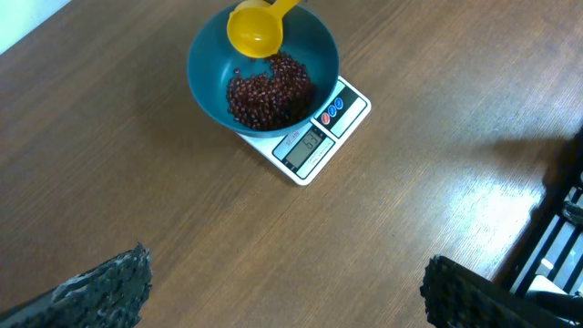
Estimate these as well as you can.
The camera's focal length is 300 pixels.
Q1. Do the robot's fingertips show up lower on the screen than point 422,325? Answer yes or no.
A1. No

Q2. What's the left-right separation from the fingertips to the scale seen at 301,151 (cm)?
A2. Right 1.2cm

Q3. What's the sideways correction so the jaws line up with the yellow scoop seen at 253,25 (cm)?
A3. Left 4.5cm

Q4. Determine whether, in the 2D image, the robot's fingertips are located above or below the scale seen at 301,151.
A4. Below

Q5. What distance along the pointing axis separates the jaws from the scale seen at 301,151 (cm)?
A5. 28.4cm

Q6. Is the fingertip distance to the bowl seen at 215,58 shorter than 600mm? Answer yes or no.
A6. Yes

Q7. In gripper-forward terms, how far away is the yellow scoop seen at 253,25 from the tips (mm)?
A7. 308mm

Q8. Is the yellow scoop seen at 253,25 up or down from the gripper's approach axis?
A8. Up

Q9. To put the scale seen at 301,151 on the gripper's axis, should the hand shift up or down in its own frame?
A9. Down

